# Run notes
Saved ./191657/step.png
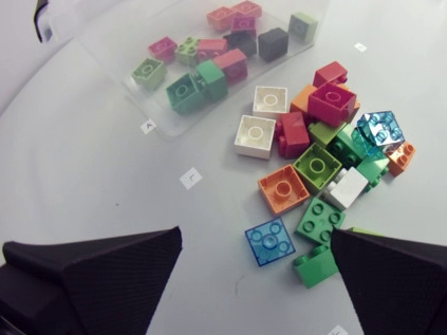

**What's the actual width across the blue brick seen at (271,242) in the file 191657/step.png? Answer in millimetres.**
about 31 millimeters

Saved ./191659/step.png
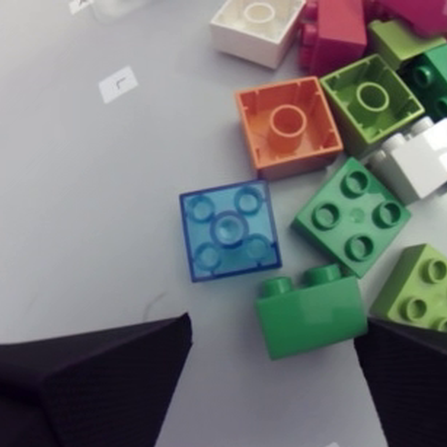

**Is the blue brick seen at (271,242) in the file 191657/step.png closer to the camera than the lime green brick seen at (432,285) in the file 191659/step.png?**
no

